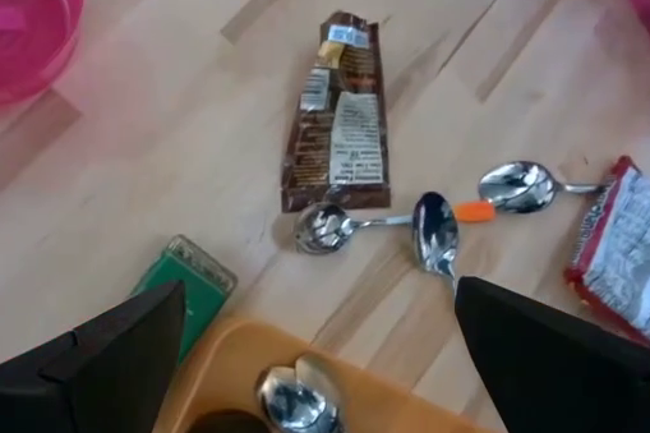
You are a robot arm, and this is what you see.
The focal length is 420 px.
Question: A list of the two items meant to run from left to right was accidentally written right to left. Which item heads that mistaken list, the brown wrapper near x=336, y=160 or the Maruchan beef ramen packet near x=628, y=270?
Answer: the Maruchan beef ramen packet

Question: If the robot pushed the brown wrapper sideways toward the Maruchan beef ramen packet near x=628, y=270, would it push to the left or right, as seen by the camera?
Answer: right

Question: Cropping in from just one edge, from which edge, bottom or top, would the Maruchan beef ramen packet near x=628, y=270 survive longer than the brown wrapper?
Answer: top

